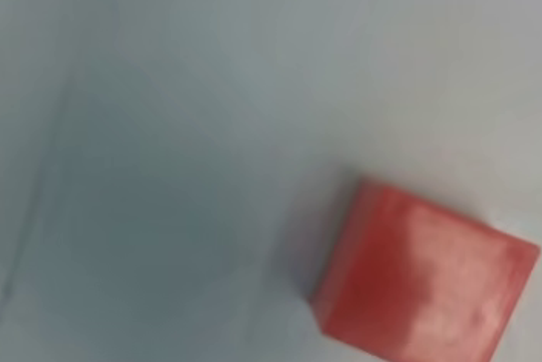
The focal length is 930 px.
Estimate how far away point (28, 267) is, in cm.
28.2
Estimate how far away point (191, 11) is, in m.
0.266
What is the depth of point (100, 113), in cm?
27.3
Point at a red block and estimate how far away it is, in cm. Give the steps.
Pixel: (424, 282)
Opposite edges: (335, 249), (506, 322)
Size in pixels = √((506 - 335)² + (322 - 249)²) = 186 px
Real size ≈ 4.9 cm
Distance from the camera = focal length · real size / size in pixels = 930 · 4.9 / 186 = 24.5 cm
